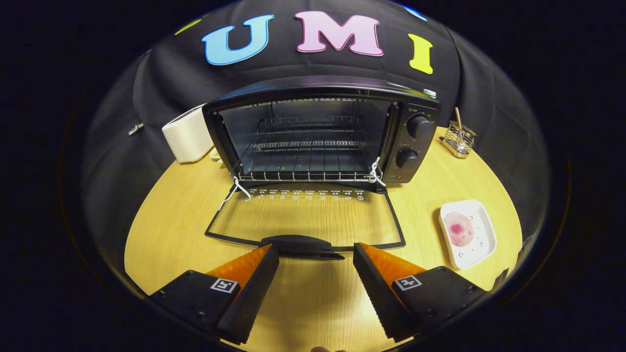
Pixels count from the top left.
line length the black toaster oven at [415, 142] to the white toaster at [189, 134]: 0.503 m
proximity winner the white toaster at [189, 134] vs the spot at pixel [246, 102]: the spot at pixel [246, 102]
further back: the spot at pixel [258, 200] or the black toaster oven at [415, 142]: the spot at pixel [258, 200]
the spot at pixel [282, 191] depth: 0.293 m
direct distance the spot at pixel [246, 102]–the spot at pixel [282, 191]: 0.190 m
